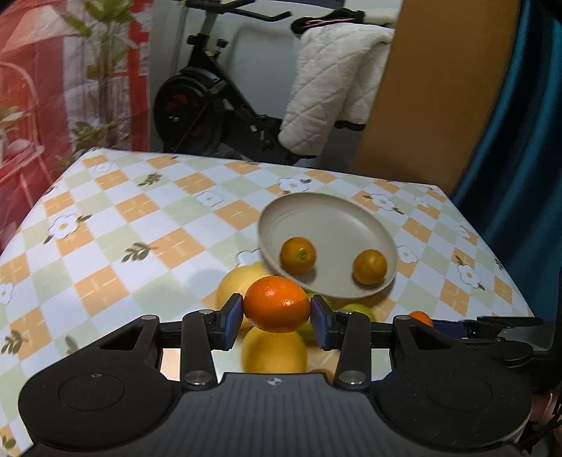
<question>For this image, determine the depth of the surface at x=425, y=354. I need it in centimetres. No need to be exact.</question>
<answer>It's about 6 cm away.</answer>
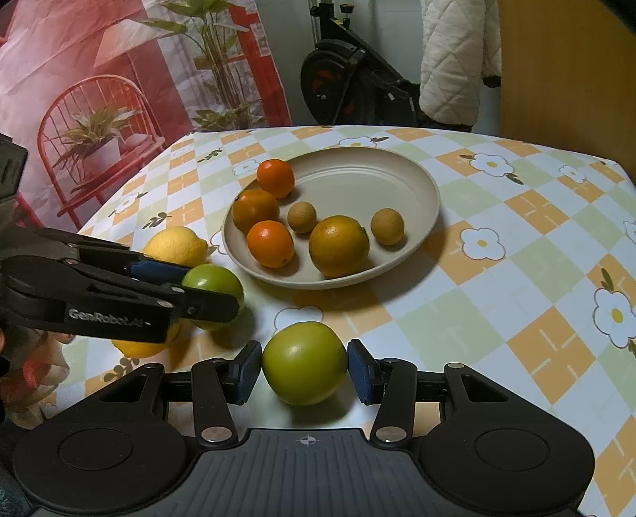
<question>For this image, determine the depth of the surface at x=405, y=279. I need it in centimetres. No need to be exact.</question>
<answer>It's about 21 cm away.</answer>
